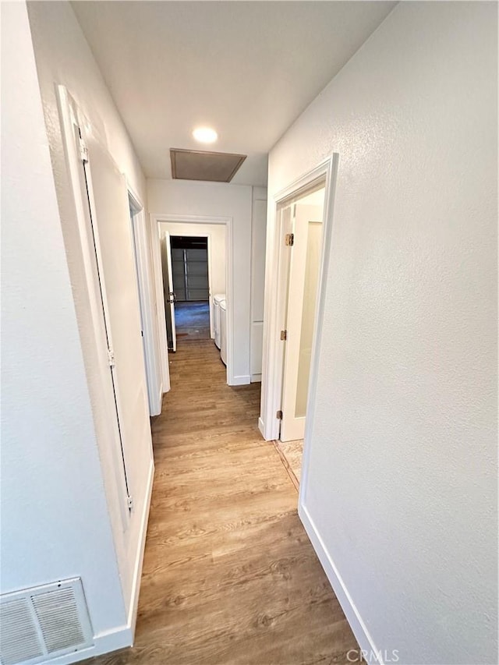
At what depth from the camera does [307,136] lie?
4.51 feet

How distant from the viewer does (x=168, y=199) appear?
267 cm

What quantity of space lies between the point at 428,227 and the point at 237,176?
2.23 meters

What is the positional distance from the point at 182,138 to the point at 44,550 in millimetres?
2195

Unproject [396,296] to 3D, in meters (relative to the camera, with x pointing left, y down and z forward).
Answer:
(-0.49, -0.12, 0.86)

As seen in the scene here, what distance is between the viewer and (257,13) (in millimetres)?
830

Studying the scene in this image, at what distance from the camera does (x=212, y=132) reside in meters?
1.62

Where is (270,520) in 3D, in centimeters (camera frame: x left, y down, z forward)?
(-14, 119, 164)

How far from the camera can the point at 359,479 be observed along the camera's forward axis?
3.53ft

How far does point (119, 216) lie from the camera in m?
1.28

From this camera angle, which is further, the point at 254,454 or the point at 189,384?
the point at 189,384

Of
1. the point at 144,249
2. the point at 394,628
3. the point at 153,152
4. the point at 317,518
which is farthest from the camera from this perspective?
the point at 144,249

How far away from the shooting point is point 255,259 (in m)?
3.04

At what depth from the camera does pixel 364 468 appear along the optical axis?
1.05m

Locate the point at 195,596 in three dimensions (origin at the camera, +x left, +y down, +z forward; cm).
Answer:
(26, 127, 126)

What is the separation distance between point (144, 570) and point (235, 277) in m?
2.55

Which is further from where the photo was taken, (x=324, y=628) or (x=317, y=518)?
(x=317, y=518)

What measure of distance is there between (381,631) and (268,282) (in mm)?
1964

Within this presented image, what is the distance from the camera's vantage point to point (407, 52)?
780mm

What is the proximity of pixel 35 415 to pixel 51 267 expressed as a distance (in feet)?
1.45

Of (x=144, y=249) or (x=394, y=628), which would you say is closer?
(x=394, y=628)

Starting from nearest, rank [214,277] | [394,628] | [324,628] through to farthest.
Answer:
[394,628], [324,628], [214,277]

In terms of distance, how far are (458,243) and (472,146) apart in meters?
0.22
